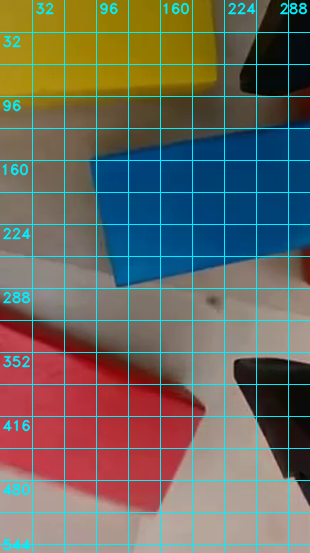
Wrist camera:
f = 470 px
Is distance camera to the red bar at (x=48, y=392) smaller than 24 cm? yes
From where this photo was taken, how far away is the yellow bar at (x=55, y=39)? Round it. 9 cm.
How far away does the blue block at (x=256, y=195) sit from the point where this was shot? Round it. 10 cm, roughly.
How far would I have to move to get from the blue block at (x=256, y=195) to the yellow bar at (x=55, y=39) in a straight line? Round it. 5 cm or so.
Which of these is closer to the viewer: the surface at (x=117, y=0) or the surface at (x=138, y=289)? The surface at (x=117, y=0) is closest.
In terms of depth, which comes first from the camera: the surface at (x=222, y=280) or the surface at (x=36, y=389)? Looks like the surface at (x=36, y=389).
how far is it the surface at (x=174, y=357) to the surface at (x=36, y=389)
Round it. Roughly 4 cm.
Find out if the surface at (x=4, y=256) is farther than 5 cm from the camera yes
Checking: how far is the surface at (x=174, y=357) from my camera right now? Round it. It's 13 cm away.
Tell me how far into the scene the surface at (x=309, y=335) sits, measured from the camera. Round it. Somewhere near 14 cm.
